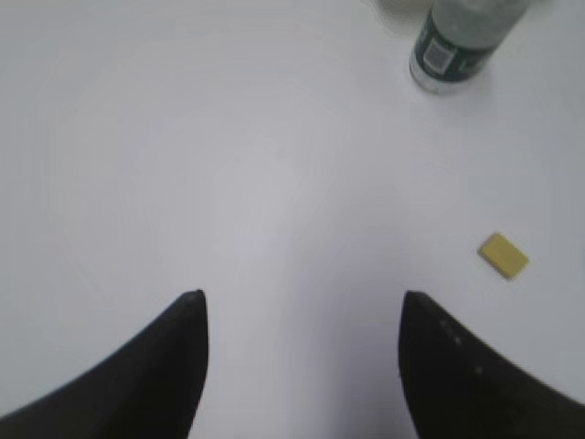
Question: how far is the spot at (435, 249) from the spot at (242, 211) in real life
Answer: 160 millimetres

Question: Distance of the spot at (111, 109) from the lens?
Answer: 400 millimetres

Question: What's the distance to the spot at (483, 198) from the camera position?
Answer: 368 millimetres

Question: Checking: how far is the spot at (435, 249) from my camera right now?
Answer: 362 millimetres

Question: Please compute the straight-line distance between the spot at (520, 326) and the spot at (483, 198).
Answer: 102 millimetres

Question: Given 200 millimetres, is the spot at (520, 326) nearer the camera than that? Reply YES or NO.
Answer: NO

